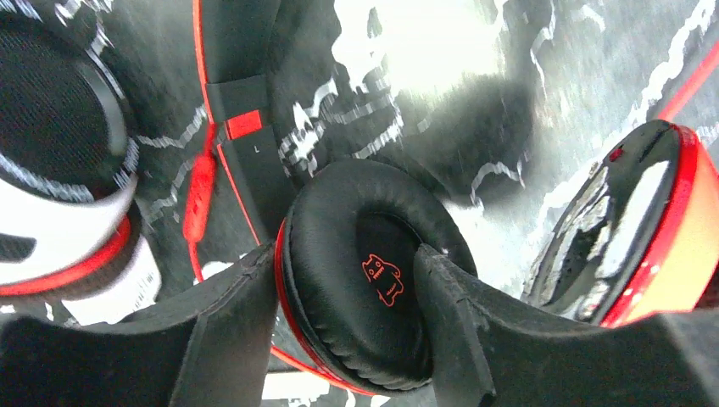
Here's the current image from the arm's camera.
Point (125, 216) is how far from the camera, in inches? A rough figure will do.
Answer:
About 6 inches from the camera.
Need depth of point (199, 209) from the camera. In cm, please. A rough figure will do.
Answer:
Roughly 18 centimetres from the viewpoint.
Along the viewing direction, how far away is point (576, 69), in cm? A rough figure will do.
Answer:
Looks like 15 centimetres.
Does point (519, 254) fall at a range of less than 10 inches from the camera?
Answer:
yes
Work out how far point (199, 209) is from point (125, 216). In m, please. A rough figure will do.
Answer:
Looks like 0.04 metres.
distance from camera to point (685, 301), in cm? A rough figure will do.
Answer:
About 9 centimetres.
